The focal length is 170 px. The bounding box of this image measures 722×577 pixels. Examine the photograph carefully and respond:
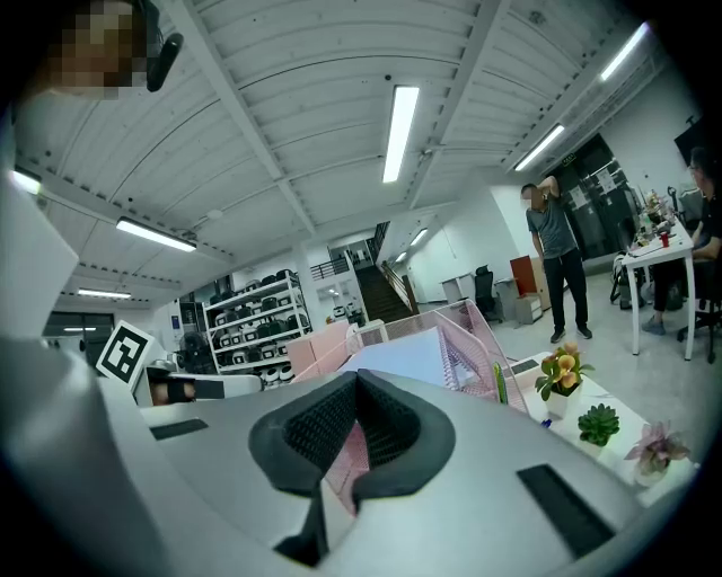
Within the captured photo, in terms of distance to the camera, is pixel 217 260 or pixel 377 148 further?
pixel 217 260

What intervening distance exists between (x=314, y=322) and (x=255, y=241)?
201.3cm

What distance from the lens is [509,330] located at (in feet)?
6.897

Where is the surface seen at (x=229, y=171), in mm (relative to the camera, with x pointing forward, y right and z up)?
(1442, -1466, 1300)

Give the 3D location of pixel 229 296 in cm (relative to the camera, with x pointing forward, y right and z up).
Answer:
(289.4, -254.6, -21.8)

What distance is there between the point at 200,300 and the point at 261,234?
566.2 centimetres

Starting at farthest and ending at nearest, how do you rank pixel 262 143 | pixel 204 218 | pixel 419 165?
pixel 419 165 > pixel 204 218 > pixel 262 143

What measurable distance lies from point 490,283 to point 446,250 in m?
1.942

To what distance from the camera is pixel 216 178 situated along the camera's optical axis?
4.687ft

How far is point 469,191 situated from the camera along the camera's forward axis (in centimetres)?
283.6

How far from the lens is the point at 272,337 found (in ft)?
8.912

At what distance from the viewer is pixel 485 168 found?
2.452 metres

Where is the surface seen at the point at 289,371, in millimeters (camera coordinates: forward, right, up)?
(2737, -1236, -1528)

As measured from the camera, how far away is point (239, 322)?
9.340 feet

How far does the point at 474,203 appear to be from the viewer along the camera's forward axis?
2.840 m

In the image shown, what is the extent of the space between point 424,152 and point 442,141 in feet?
1.209

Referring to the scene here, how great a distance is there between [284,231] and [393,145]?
2520 mm

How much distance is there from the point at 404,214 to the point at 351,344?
3.515m

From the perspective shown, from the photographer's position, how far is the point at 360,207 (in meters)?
3.174

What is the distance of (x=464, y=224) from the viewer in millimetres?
3326

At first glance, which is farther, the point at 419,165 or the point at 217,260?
the point at 217,260

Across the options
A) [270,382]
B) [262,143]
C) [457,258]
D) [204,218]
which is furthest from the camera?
[457,258]

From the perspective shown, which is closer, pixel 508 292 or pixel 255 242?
pixel 508 292
